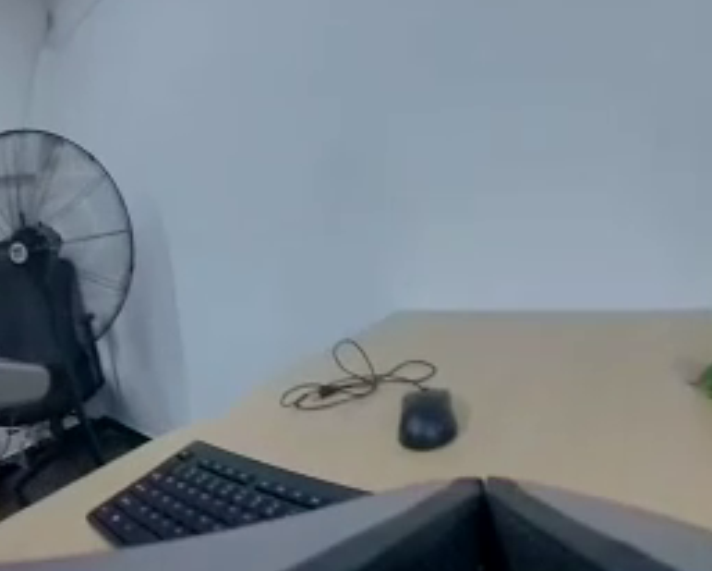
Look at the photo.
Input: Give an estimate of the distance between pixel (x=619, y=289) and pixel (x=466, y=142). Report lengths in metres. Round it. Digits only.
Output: 0.40
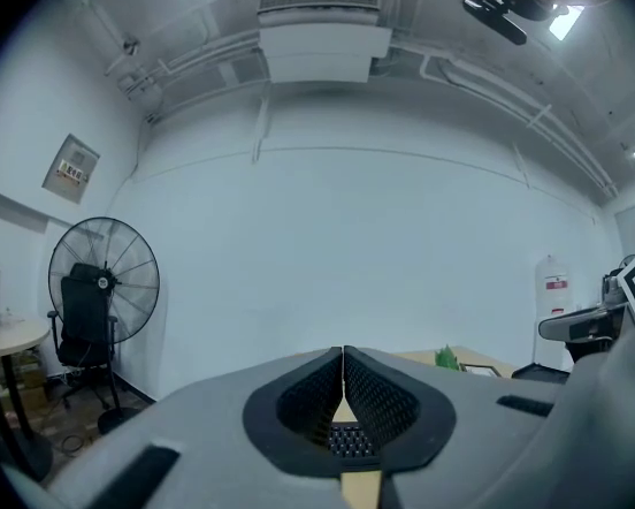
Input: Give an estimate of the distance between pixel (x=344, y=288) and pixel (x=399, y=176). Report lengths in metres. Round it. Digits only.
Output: 0.84
